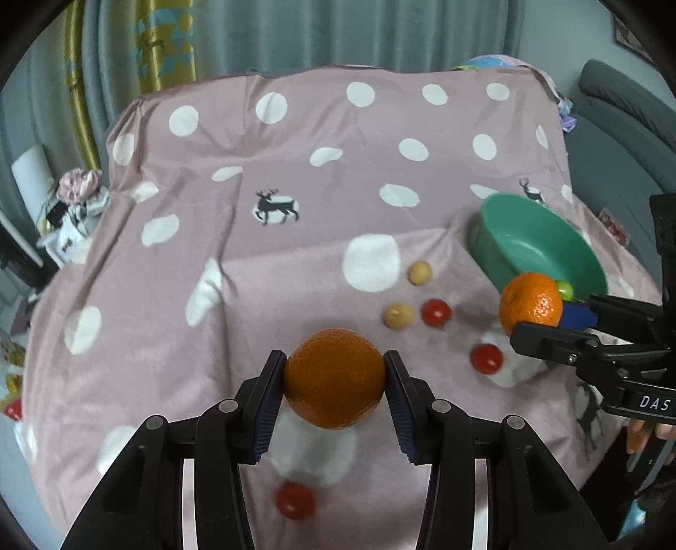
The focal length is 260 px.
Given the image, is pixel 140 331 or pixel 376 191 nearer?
pixel 140 331

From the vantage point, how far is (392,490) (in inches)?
5.80

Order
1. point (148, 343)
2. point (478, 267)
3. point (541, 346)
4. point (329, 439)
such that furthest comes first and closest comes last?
point (478, 267), point (148, 343), point (329, 439), point (541, 346)

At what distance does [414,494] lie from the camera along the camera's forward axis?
5.64 inches

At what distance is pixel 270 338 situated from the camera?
0.759 ft

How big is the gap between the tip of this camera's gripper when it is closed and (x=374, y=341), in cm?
11.1

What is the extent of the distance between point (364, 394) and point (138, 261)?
350mm

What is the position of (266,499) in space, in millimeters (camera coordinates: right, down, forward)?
(-49, 149, 135)

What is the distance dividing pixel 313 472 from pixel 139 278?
29.9 cm

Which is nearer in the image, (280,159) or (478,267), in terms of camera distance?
(478,267)

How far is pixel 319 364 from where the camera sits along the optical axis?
96 millimetres

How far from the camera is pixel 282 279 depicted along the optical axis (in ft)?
0.855

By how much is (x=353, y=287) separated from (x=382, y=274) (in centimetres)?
3.7

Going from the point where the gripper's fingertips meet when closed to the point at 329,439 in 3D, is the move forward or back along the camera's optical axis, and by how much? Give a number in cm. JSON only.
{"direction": "forward", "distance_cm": 4.6}

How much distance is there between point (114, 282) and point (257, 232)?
0.711 feet

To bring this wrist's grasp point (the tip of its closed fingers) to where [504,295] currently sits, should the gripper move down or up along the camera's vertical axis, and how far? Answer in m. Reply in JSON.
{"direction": "up", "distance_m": 0.031}

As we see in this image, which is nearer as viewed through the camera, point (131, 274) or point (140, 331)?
point (140, 331)

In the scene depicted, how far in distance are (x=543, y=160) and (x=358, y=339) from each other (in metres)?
0.721

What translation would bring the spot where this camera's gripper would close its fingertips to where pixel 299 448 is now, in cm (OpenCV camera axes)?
(-2.7, 8.6, 3.9)

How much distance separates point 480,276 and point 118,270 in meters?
0.461

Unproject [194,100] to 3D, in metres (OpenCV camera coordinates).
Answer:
(-0.294, -0.391, 0.375)

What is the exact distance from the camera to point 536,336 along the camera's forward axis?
104 millimetres

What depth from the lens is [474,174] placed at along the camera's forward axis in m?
0.487

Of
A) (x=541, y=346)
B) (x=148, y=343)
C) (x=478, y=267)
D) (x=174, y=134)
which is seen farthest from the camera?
(x=174, y=134)

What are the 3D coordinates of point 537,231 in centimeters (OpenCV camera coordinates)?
(30.8, -8.8, 30.4)

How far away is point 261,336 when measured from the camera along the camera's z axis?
23.1 centimetres

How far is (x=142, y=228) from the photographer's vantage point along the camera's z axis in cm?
32.6
